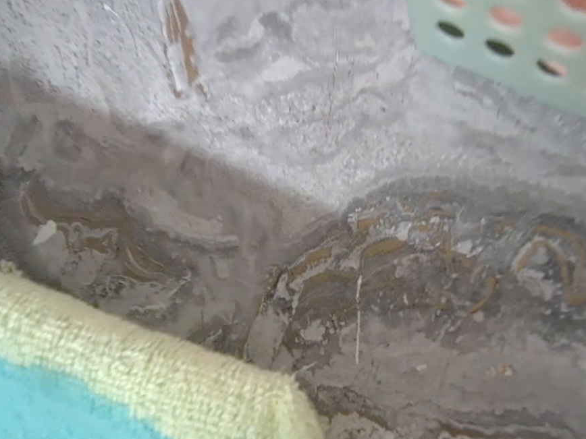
Input: Estimate depth: the surface at (153, 174).
Output: 18.4 centimeters
Input: So how far is the surface at (153, 174) from the surface at (98, 213)?
Output: 2.8 centimeters
Input: Distance of the surface at (468, 133) from the lens?
Output: 14.6 centimeters
Input: How far does the camera sit from the surface at (324, 315)?
Output: 15.2 centimeters
Input: Depth to the surface at (98, 213), please.
Output: 18.9 centimeters
